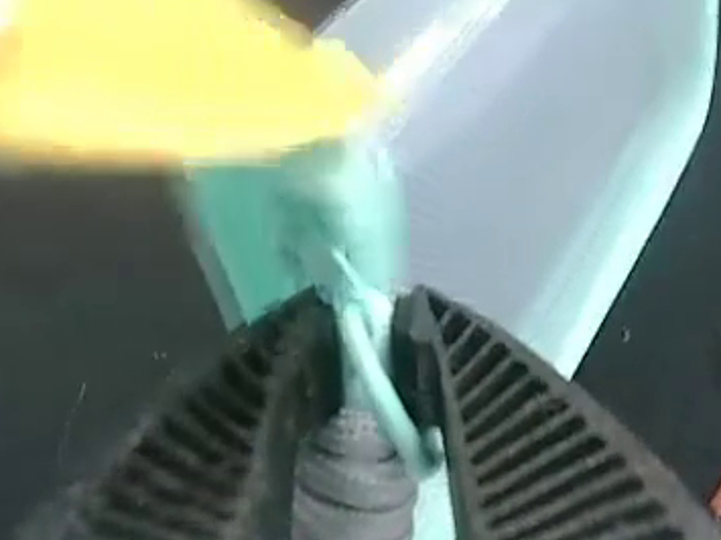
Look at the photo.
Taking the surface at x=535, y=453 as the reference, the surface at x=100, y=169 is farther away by 6.6 inches.
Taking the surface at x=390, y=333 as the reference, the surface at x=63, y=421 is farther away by 4.9 inches.
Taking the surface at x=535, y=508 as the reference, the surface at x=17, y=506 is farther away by 5.9 inches.
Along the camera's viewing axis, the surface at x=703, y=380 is 11.7 inches out.
